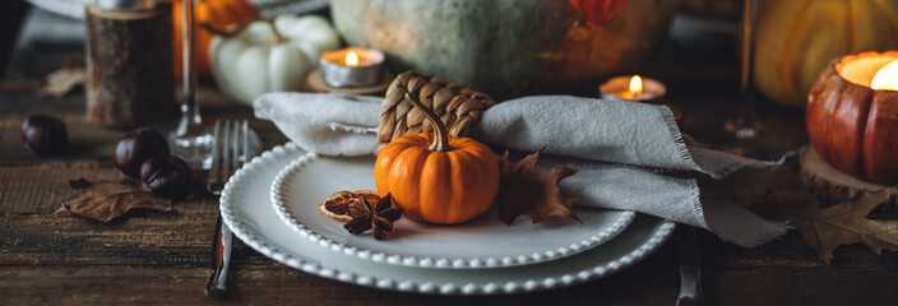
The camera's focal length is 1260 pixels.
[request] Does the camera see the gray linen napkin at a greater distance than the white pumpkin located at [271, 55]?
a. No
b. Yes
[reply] a.
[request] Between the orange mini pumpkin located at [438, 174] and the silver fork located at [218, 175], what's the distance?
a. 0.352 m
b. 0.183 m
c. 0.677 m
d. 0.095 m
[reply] b.
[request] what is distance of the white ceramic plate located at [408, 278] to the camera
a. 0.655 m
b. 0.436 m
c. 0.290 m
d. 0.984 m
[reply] a.
